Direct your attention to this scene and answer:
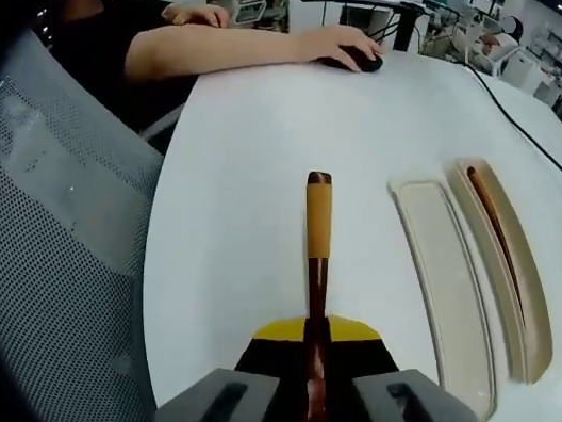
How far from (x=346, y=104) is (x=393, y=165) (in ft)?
0.335

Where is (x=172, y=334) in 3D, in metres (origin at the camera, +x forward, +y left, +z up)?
(0.138, 0.085, -0.091)

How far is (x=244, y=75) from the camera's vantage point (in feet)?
0.990

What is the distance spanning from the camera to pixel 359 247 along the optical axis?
15.6 cm

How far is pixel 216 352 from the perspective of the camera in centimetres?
13.0

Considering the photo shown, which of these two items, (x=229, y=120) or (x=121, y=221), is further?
(x=229, y=120)

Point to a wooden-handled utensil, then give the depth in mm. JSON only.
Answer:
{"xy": [318, 288], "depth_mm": 120}

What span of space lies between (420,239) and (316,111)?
0.176 m

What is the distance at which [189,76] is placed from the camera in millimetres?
328

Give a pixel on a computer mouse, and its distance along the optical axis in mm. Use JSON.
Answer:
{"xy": [368, 64], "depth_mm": 269}

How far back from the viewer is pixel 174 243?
0.571 ft

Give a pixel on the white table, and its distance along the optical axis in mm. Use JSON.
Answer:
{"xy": [236, 181], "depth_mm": 197}

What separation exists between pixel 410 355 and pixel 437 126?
0.256 metres

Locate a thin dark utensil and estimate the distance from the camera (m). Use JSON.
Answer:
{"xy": [494, 217], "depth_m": 0.141}

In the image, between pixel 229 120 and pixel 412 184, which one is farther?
pixel 229 120

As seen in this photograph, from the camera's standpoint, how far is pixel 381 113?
0.229 m

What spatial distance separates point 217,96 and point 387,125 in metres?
0.225

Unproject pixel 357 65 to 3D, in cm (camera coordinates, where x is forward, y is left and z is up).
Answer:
(27.4, -10.6, 22.1)

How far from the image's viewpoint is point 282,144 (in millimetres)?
214

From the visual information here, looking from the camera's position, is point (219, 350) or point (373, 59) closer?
point (219, 350)

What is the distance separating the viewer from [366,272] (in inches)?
5.78

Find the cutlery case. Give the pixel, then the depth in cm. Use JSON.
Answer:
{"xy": [470, 277], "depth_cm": 12.9}
